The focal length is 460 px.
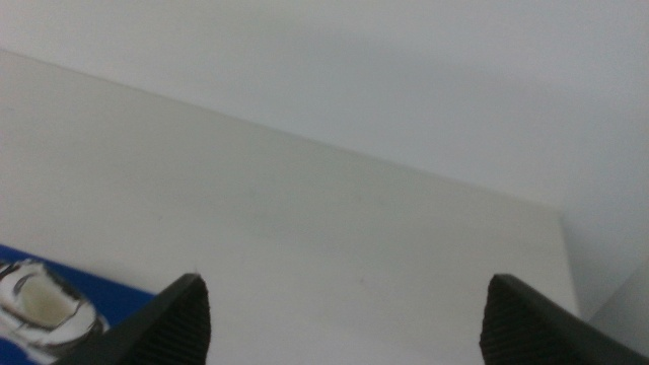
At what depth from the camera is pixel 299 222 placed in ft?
1.66

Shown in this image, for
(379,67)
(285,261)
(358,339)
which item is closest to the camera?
(358,339)

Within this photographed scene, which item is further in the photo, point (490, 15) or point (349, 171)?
point (349, 171)

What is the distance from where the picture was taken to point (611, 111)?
20.00 inches

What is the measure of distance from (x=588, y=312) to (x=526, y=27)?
47.7cm

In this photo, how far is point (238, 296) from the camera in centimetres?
42.9

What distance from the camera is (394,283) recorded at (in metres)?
0.47

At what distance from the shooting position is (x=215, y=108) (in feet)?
2.07

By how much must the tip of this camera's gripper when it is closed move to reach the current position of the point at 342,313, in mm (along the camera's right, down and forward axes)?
(10, 93, 312)

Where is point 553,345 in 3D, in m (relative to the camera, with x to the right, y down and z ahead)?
(0.043, 0.031, 0.087)

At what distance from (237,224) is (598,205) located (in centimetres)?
45.1

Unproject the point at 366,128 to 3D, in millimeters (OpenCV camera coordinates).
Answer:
(54, -69, 591)

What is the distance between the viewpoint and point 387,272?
0.47m

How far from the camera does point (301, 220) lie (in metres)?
0.51

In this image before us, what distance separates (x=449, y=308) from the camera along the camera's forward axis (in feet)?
1.49

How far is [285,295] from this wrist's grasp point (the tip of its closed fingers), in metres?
0.33

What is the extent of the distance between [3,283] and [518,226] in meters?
0.53

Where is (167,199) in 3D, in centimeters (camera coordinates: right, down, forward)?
(-17.1, 1.9, 50.3)

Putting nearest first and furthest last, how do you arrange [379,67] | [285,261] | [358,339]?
1. [358,339]
2. [285,261]
3. [379,67]

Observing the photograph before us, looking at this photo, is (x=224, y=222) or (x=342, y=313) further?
(x=224, y=222)

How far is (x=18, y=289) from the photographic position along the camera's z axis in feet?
1.16

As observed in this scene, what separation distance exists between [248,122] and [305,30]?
0.16 meters

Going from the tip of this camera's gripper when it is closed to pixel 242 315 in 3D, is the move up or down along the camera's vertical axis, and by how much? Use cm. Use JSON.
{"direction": "down", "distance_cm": 9.0}

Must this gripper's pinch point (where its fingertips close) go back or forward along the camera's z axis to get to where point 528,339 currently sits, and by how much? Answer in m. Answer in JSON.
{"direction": "back", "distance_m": 0.023}

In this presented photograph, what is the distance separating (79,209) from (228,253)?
0.532ft

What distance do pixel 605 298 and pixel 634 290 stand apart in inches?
2.55

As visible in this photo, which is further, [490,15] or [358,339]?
[490,15]
